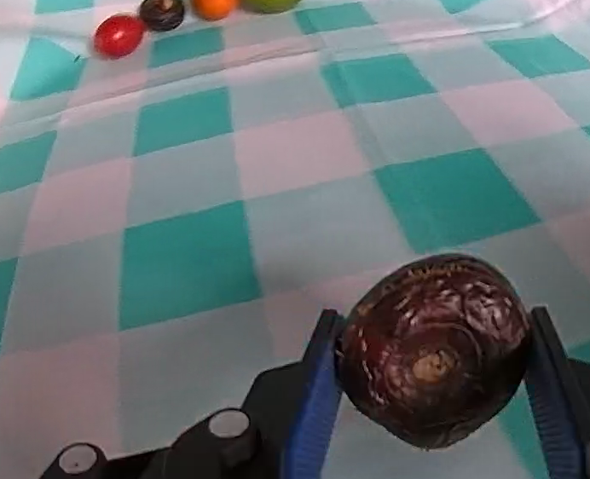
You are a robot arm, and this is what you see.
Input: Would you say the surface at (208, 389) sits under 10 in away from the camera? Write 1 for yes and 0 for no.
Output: 1
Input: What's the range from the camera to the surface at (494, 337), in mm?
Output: about 99 mm
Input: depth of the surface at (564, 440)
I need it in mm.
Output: about 75 mm
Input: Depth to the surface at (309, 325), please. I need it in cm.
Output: about 17.8 cm
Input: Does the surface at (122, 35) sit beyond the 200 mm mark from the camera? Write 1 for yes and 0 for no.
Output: 1
